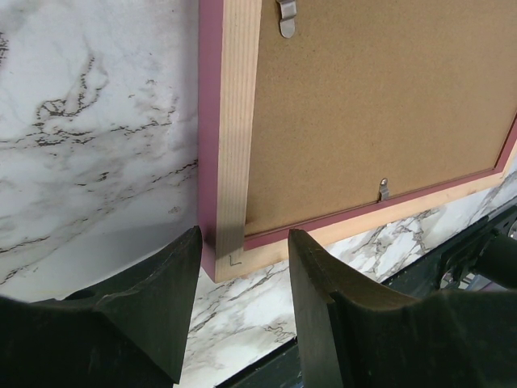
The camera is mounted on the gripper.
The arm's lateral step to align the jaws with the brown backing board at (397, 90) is 3 inches right.
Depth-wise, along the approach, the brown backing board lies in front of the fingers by 3 inches.
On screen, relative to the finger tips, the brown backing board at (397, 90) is higher.
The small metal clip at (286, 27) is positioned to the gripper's right.
